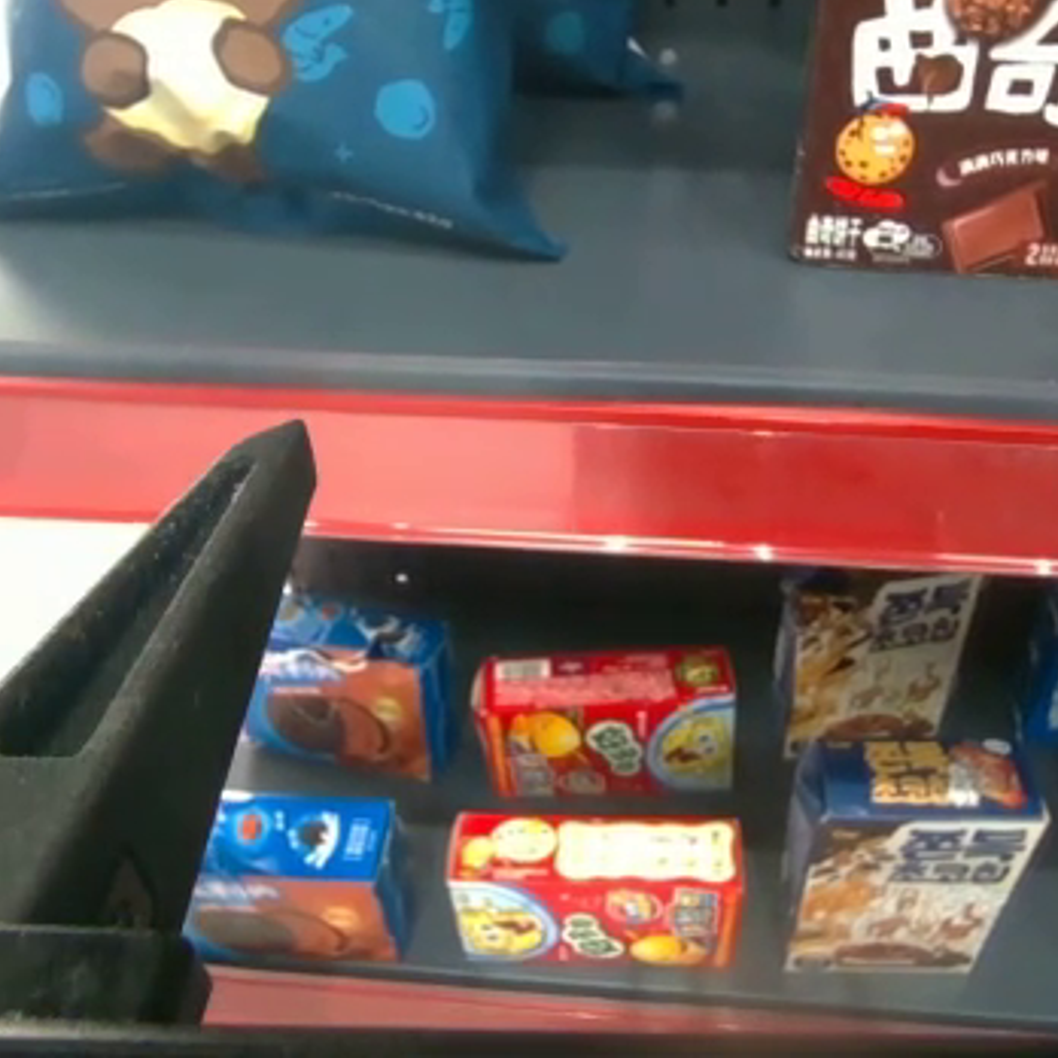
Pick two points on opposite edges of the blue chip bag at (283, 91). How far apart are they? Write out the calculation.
Real size ≈ 14.0 cm
Edge pixels: (14, 71), (505, 109)
Size in the image = √((505 − 14)² + (109 − 71)²) = 492 px
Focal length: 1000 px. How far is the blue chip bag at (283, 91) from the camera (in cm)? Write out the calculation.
Depth = focal length × real size / size in the image = 1000 × 14.0 / 492 = 28.5 cm
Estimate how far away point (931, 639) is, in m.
0.57
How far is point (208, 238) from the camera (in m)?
0.32
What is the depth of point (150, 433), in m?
0.27
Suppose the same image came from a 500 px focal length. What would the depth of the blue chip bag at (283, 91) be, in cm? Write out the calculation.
Depth = focal length × real size / size in the image = 500 × 14.0 / 492 = 14.2 cm
